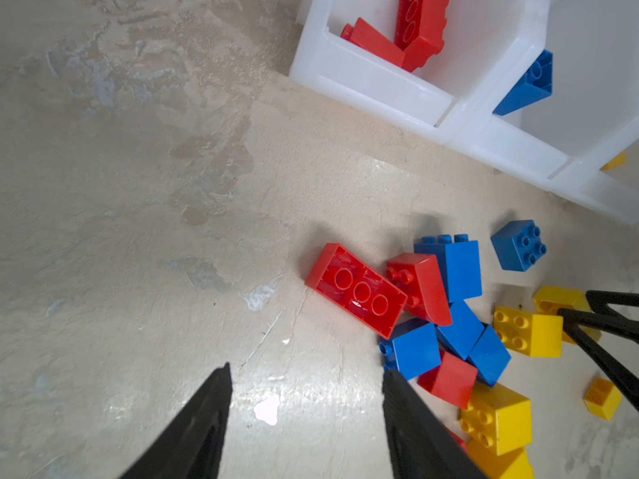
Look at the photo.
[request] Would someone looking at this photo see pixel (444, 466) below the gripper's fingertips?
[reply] Yes.
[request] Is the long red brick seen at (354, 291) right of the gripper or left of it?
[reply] right
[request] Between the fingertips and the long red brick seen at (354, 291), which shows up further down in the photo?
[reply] The fingertips.
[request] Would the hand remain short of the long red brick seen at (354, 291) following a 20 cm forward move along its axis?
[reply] No.
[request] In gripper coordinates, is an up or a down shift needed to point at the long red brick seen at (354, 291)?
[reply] Down.
